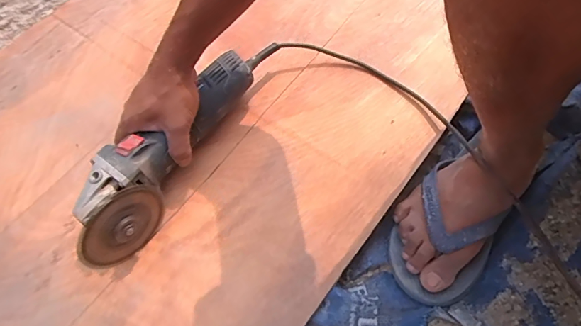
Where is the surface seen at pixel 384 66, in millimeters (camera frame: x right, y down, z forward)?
(131, -134, 557)

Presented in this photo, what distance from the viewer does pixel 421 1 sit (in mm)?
608

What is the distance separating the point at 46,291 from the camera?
1.474 feet

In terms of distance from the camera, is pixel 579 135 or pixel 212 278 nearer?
pixel 212 278

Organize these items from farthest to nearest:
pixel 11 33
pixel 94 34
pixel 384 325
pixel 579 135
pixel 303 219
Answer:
pixel 11 33 → pixel 94 34 → pixel 579 135 → pixel 303 219 → pixel 384 325

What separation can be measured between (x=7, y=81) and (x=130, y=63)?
0.173 m

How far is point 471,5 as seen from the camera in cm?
23.2

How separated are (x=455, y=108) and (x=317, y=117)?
179mm

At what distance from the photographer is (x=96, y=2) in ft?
2.140

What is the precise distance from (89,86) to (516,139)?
1.799 feet

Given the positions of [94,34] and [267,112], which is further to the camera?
[94,34]

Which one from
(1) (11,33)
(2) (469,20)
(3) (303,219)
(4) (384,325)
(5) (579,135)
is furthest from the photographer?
(1) (11,33)

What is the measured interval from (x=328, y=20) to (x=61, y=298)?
0.506 m

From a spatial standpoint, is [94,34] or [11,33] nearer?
[94,34]

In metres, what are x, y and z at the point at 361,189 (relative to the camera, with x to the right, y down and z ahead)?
(0.085, 0.032, 0.480)

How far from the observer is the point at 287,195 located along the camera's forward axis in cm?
48.6

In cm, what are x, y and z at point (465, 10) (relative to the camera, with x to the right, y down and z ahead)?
(10.5, -9.1, 24.0)

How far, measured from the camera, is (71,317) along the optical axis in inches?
17.09

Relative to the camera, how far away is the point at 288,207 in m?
0.479

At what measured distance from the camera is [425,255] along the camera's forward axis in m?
0.442

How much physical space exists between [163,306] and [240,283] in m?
0.084

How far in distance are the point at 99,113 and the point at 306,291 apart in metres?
0.367

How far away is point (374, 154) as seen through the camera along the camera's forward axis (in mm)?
500
